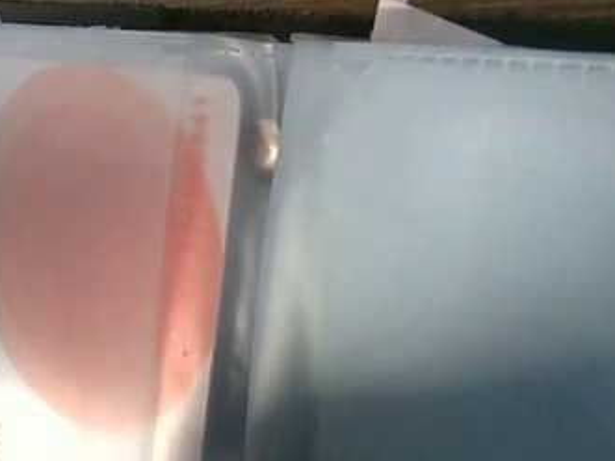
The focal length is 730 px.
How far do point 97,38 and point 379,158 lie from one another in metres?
0.047

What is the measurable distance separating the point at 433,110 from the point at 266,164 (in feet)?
0.073

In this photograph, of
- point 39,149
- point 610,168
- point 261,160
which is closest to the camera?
point 610,168

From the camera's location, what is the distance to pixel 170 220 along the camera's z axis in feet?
0.299

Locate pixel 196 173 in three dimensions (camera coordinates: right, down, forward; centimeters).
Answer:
(-1.4, -0.7, 8.8)

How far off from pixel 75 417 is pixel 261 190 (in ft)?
0.161

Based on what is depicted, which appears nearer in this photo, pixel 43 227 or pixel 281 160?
pixel 281 160

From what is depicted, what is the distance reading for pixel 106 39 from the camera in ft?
0.316

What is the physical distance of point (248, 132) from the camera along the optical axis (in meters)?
0.085

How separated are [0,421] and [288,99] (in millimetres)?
78

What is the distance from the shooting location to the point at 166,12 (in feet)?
0.336

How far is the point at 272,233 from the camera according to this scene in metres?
0.084

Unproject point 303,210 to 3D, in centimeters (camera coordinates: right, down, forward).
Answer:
(-0.1, -0.2, 8.0)

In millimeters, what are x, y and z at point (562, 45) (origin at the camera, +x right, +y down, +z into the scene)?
(24, -17, 74)

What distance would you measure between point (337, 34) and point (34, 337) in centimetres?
6.5

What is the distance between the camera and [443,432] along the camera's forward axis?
0.073 m

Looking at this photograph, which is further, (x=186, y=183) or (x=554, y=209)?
(x=186, y=183)

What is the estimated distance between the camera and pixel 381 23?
0.078 meters

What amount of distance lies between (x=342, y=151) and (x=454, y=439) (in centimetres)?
3.1

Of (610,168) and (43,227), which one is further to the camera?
(43,227)

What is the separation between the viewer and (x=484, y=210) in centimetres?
6.8

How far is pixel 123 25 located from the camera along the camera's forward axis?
0.350ft

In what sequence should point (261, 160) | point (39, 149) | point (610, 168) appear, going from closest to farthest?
point (610, 168) < point (261, 160) < point (39, 149)
